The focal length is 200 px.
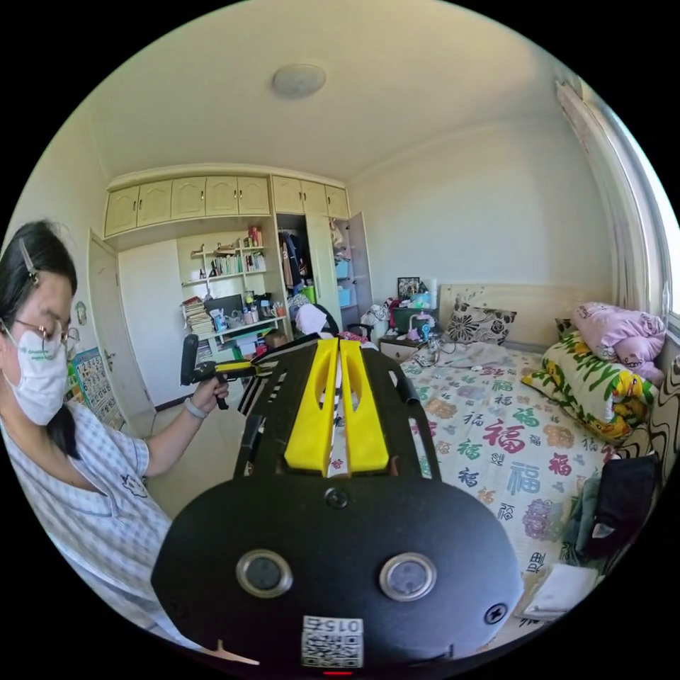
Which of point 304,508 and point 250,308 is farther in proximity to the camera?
point 250,308

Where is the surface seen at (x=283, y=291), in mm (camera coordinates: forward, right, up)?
(2385, -734, 692)

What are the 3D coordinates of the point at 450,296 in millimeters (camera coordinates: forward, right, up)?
(1950, 1169, 547)

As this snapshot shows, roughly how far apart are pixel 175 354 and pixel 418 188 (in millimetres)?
3724

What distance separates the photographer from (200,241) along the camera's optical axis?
6.918 ft

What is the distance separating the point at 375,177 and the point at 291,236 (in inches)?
58.65

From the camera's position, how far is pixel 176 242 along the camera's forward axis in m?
1.90

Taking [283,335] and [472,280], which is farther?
[283,335]

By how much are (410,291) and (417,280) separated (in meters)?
0.16

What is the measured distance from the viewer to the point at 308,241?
2424 mm

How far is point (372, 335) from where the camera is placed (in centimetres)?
235.6

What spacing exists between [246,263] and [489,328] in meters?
2.97

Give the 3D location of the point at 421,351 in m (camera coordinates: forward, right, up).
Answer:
(1.763, 0.720, -0.041)

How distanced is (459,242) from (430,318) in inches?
35.56

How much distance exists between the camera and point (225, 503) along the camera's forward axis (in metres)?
0.04

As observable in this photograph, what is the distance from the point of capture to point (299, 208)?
7.498 ft

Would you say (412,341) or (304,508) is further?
(412,341)

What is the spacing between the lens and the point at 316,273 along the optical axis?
2.59 m

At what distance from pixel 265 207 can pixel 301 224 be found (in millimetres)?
608

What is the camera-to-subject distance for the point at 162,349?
2.01 metres

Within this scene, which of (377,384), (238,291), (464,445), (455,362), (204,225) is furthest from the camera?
(238,291)

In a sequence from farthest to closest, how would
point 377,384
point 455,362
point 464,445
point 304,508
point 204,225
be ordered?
1. point 204,225
2. point 455,362
3. point 464,445
4. point 377,384
5. point 304,508

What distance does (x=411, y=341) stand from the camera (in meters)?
2.02
